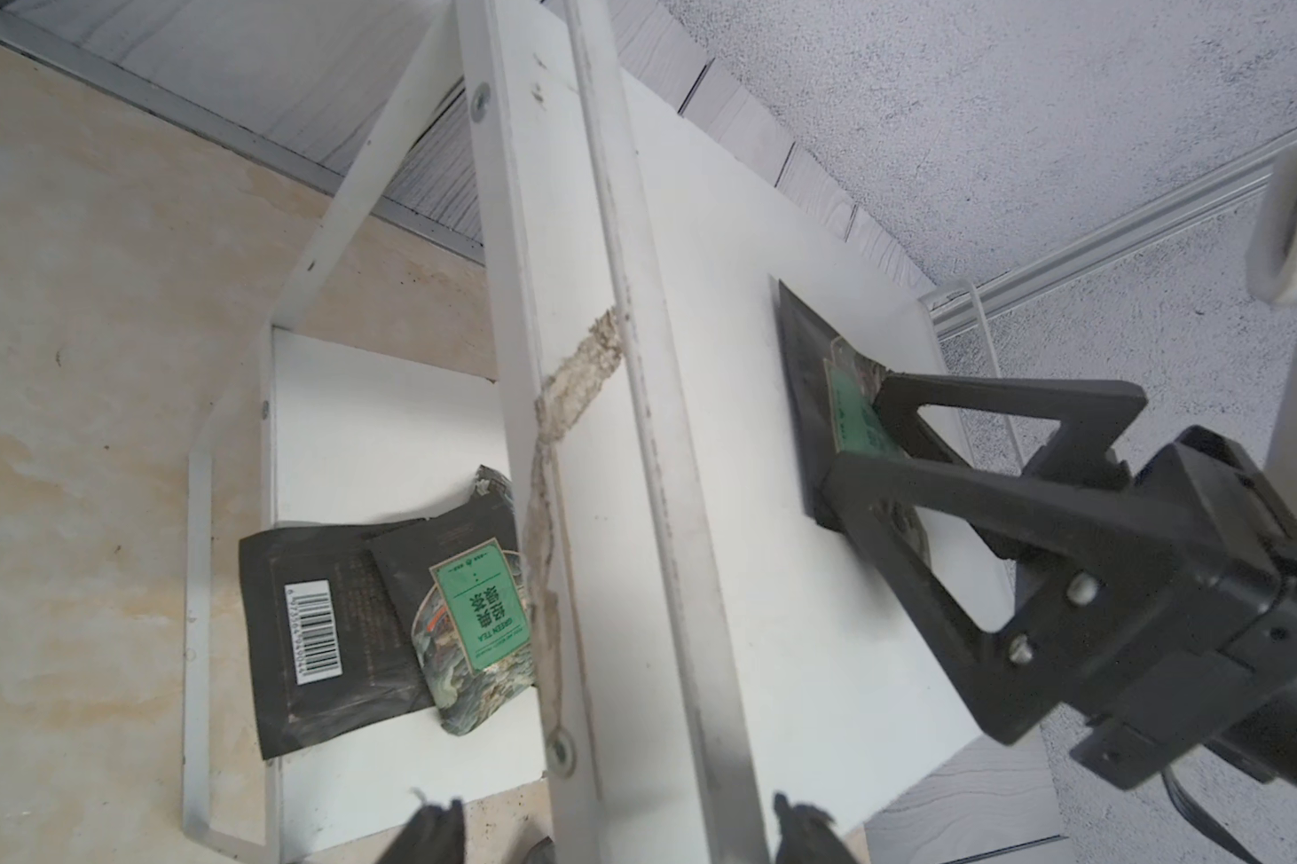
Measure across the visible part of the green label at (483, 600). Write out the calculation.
Physical size ~ 4.9 cm
Edges: (463, 553), (506, 656)
Size in the image = sqrt((506 - 463)**2 + (656 - 553)**2) = 112 px
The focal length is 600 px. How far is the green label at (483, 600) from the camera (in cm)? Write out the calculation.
Depth = focal length * physical size / size in the image = 600 * 4.9 / 112 = 26.2 cm
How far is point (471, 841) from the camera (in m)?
0.416
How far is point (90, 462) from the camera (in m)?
0.329
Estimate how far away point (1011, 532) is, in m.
0.139
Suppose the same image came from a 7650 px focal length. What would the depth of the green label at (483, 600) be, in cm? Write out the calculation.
Depth = focal length * physical size / size in the image = 7650 * 4.9 / 112 = 334.7 cm
